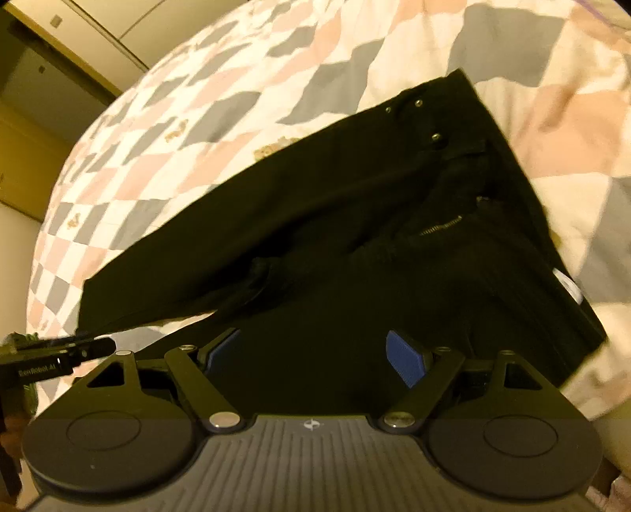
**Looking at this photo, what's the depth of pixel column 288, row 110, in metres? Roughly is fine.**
Close to 0.44 m.

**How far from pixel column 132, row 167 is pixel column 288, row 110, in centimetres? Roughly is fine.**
Approximately 46 cm.

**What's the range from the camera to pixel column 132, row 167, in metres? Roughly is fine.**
Maybe 0.63 m.

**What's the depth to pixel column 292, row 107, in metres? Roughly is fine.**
0.44 m.

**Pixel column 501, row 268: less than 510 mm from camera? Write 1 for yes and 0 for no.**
1

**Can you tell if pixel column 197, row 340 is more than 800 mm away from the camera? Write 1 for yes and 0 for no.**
0

